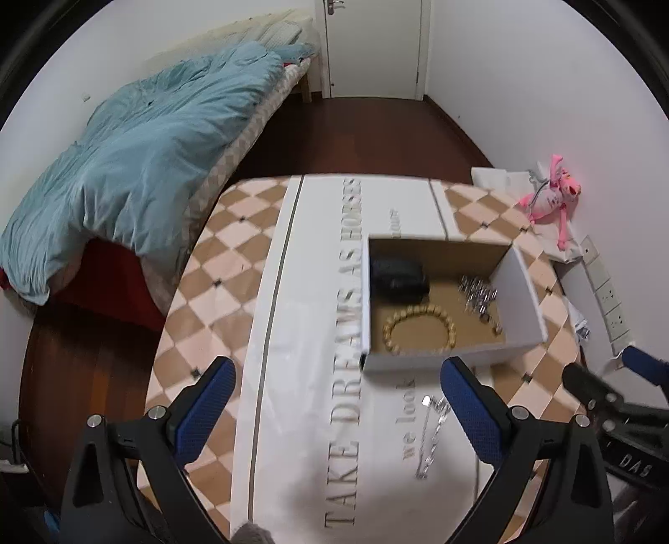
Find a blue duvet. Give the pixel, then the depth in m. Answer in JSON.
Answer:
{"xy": [138, 159], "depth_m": 0.293}

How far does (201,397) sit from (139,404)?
904 millimetres

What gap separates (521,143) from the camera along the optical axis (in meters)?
0.80

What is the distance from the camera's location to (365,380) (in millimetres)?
245

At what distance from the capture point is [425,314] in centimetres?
27.9

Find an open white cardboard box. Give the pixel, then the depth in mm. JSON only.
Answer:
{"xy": [522, 288], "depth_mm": 225}

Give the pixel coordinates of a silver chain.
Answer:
(432, 435)

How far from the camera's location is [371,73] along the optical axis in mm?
1676

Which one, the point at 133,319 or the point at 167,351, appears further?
the point at 133,319

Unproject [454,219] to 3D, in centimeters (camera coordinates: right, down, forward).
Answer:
(18.3, -10.1, 36.2)

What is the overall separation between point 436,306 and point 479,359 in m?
0.09

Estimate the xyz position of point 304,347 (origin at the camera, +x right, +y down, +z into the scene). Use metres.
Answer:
(-0.034, 0.067, 0.266)

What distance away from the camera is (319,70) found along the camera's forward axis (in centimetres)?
165.2

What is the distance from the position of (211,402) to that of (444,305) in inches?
10.56

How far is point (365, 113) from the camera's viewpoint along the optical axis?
5.414 feet

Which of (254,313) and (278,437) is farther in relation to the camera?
(254,313)

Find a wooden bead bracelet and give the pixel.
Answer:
(418, 330)

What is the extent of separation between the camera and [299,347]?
0.27m

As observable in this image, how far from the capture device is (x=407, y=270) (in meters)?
0.25

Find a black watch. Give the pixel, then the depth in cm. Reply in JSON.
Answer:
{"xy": [397, 274], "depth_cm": 24.8}

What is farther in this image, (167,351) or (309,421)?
(167,351)

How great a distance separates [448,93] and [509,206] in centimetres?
173.0

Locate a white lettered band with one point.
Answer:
[309, 334]
